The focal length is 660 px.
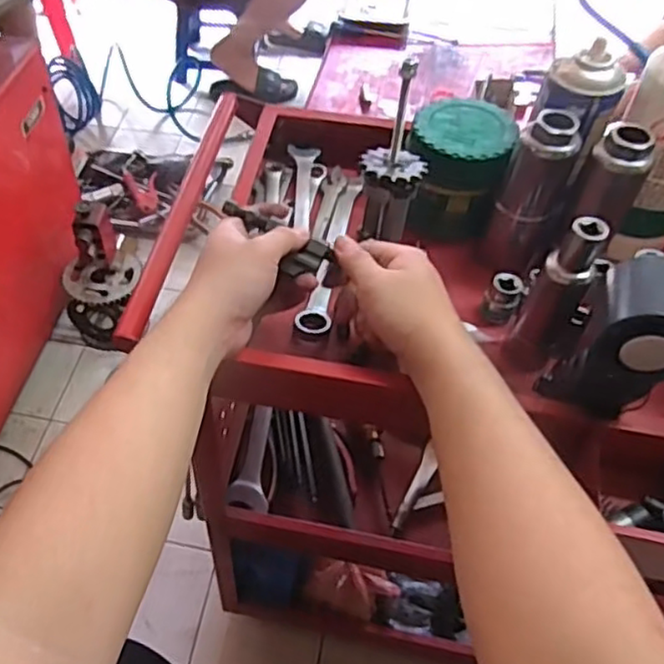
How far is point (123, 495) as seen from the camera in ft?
1.061

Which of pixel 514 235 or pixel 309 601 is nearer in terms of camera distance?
pixel 514 235

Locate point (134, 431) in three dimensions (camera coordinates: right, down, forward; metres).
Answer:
(-0.113, 0.057, 0.357)

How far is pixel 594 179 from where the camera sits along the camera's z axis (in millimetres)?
627

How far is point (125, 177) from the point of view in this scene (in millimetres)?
1714

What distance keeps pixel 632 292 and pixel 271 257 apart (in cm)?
24.4

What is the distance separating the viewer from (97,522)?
0.994 ft

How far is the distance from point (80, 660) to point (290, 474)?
0.547 meters

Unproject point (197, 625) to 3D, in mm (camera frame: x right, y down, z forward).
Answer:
(-229, 493, 1046)

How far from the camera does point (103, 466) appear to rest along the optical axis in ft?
1.067

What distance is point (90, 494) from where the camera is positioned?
0.309 meters

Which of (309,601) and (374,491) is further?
(309,601)

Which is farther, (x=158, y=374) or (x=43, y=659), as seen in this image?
(x=158, y=374)

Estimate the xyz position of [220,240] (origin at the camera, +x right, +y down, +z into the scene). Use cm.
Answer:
(-8.8, -6.7, 49.9)

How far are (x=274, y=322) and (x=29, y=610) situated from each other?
39.9cm

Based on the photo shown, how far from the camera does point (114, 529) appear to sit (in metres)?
0.311

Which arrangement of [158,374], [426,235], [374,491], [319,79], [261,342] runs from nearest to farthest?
[158,374] → [261,342] → [426,235] → [374,491] → [319,79]

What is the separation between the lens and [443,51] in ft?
6.852

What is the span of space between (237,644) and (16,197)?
0.976 meters

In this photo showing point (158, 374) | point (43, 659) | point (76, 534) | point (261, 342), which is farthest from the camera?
point (261, 342)

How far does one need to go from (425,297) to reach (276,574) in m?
0.582

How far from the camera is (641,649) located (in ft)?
0.979

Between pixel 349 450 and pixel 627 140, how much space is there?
0.460 meters
